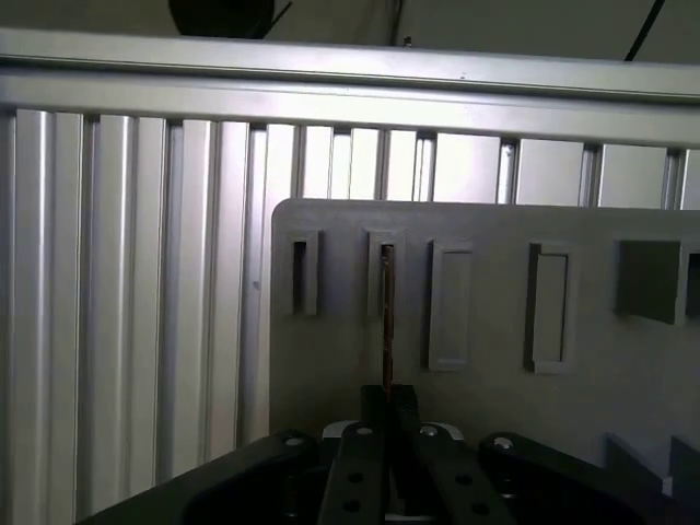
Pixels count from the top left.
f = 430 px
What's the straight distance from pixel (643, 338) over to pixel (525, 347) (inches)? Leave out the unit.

2

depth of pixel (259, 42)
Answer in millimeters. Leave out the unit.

200

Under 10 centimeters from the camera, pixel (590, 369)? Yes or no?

no

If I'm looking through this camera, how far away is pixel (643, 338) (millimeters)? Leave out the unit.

200

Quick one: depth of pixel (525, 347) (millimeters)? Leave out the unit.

199

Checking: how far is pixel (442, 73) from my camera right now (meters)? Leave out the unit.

0.20

